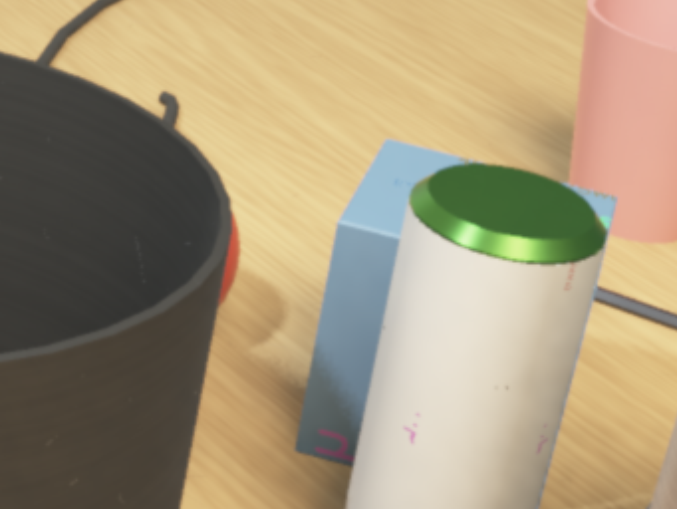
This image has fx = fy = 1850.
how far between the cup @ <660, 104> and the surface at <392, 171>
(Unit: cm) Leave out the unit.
19.9
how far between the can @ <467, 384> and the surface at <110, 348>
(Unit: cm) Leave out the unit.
10.1
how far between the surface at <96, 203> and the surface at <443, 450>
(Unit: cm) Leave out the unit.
14.4
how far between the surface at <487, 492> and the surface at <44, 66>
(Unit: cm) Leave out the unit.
18.8
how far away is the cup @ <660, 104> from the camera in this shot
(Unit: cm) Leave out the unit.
76.8
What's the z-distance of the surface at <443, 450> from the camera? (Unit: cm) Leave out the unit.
48.8
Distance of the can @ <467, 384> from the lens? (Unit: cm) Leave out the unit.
47.8
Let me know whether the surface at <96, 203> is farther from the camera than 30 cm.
Yes.
